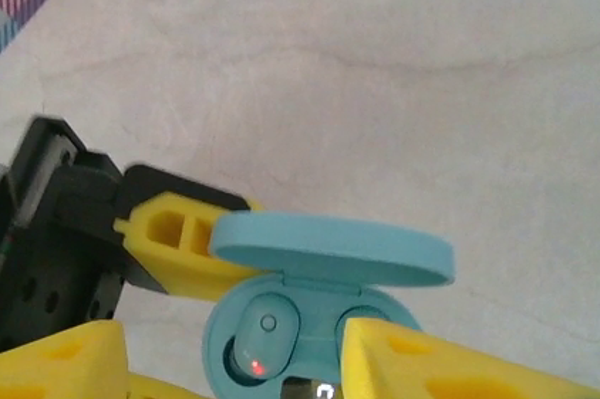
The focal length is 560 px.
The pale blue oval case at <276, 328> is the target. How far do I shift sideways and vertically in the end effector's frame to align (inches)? The in-plane displacement from the gripper axis to the pale blue oval case at <276, 328> amounts to 0.5 in to the right and 1.4 in down.
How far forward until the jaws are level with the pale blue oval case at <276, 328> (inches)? Measured along the approach axis, the fingertips are short of the pale blue oval case at <276, 328> by 1.6 in.
